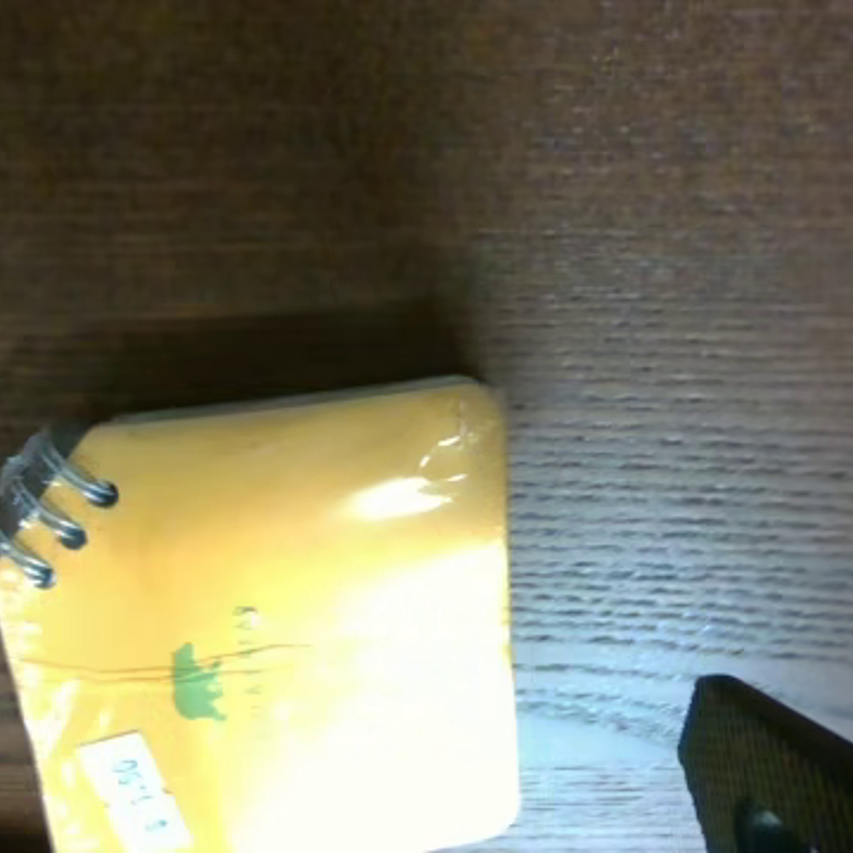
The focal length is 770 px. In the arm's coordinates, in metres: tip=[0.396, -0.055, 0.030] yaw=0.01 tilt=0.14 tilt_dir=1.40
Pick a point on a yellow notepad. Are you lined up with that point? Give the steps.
Yellow notepad: pixel (278, 619)
Where the gripper would land: (316, 627)
Offset right in the image ≈ -0.006 m
Offset up in the image ≈ 0.001 m
Image right, in the arm's axes = (cos(yaw), sin(yaw)) = (cos(0.01), sin(0.01)) = (1.000, 0.010)
Image up, in the arm's axes = (-sin(yaw), cos(yaw)) = (-0.010, 1.000)
Move = offset right × image right + offset up × image up = -0.006 × (1.000, 0.010) + 0.001 × (-0.010, 1.000) = (-0.006, 0.001) m
Goal = tip + move = (0.396, -0.055) + (-0.006, 0.001) = (0.390, -0.054) m
Length of the move = √((-0.006)² + 0.001²) = 0.006 m
Lined up (within 0.02 m)? 0.006 < 0.02, so yes
